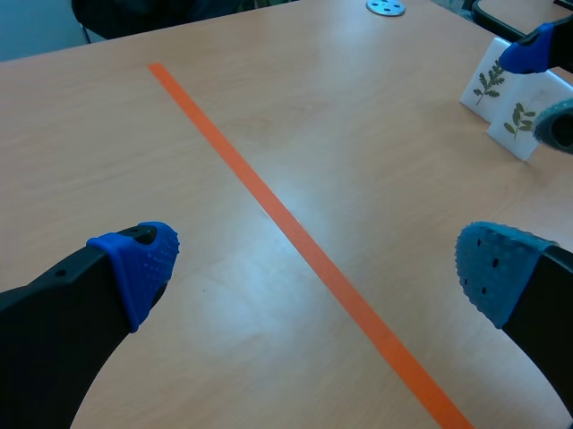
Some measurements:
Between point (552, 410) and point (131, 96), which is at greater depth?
point (131, 96)
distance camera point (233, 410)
24.2 centimeters
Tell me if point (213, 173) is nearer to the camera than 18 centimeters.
no
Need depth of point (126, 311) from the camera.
9.2 centimeters
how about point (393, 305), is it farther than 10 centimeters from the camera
yes
